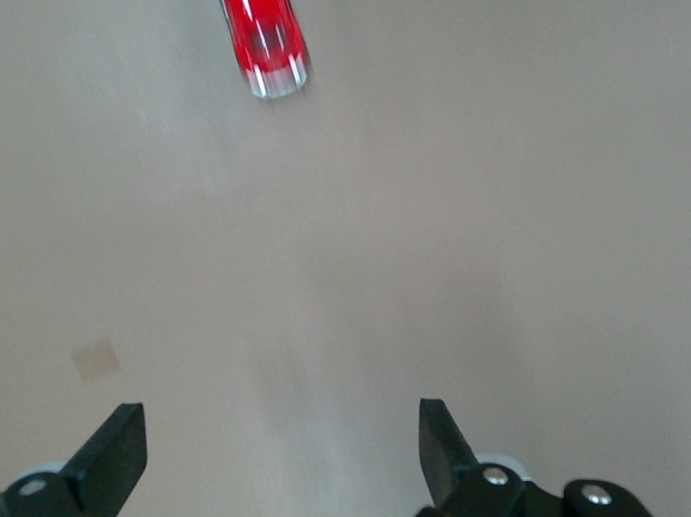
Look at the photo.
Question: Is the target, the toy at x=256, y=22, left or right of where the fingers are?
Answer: left

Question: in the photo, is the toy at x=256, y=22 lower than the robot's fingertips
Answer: no

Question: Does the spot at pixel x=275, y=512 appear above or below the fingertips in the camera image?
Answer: below

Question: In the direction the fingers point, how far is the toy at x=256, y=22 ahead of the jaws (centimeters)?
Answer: roughly 15.1 centimeters

